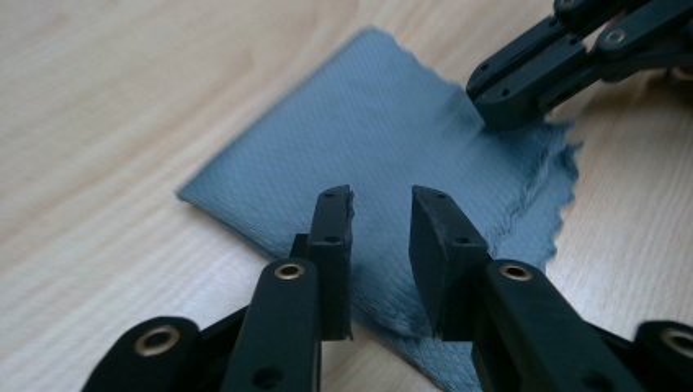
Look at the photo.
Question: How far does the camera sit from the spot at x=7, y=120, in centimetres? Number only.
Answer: 15.7

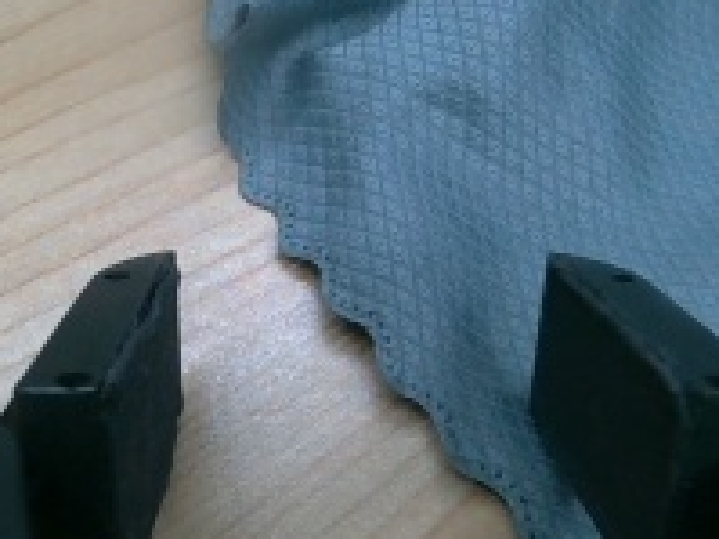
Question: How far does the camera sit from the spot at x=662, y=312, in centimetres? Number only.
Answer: 8.1

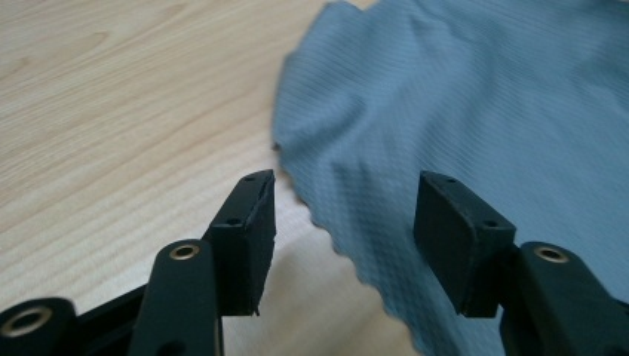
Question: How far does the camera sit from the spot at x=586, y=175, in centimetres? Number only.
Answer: 13.4

